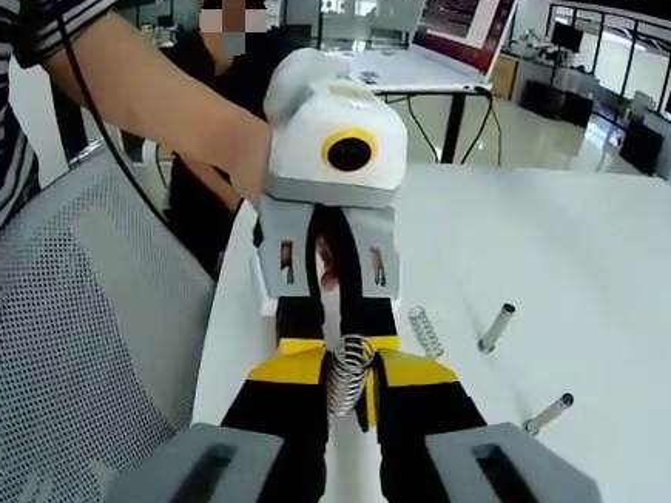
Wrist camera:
- I'm trying to figure out how much farther back the surface at 451,28 is than the surface at 327,496. Any idea?
- 405 mm
- What is the true 3D distance from the surface at 451,28 to the surface at 327,496?
- 830 mm
- How far off is the surface at 500,182 from whoever took this picture?
- 577 mm
- Who's farther from the camera here, the surface at 543,270 or the surface at 151,0?
- the surface at 151,0
- is the surface at 360,36 further away than 6700 mm from cam
Write 1 for yes and 0 for no.
- 0
- Tell me the distance between the surface at 500,182 and the surface at 151,0.
- 5761 mm
- Now find how far the surface at 360,36 is from the surface at 543,270.
- 5254 mm
- Depth to the surface at 508,93, please.
- 3884 mm
